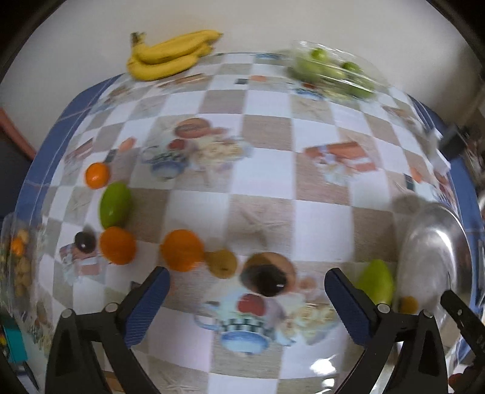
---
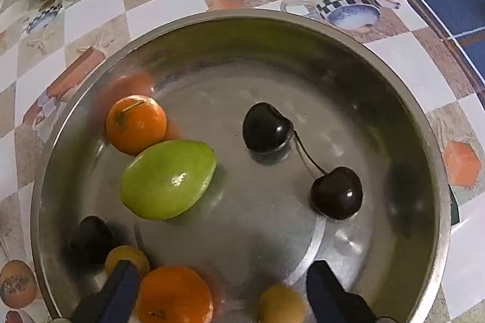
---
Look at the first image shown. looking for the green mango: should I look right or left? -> Left
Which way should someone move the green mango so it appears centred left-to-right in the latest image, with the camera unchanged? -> Right
